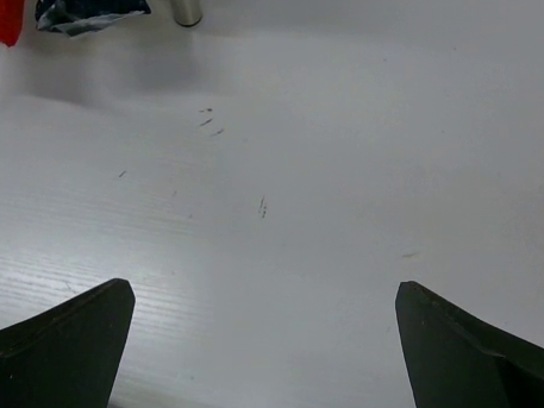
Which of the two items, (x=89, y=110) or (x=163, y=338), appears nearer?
(x=163, y=338)

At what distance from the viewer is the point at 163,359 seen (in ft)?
1.116

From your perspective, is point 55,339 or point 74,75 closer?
point 55,339

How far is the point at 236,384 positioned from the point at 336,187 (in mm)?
171

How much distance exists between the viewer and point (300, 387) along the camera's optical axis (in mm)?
333

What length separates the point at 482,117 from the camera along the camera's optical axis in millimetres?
396

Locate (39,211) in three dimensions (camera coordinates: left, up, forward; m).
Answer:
(0.186, -0.006, 0.376)

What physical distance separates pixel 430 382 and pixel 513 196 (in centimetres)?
30.8

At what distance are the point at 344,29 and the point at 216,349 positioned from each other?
29.5 cm

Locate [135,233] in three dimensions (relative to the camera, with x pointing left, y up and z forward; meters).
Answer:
(0.108, -0.024, 0.369)

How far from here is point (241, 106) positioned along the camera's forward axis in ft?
1.317

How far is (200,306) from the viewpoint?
0.352 m

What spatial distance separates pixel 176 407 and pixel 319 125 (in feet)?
0.812

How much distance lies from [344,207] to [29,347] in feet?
0.997

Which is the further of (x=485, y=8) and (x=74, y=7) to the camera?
(x=485, y=8)

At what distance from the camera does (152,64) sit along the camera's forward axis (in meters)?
0.414

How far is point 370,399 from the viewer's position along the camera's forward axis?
33.0 centimetres

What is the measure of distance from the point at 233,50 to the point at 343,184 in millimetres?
155

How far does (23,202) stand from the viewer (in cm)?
37.8

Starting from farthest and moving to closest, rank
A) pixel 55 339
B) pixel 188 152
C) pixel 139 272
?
pixel 188 152 → pixel 139 272 → pixel 55 339

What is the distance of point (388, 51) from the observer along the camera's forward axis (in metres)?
0.416

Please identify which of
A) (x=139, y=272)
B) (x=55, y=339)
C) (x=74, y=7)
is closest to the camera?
(x=55, y=339)

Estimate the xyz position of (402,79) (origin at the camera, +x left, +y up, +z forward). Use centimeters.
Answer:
(-11.3, 10.8, 40.7)
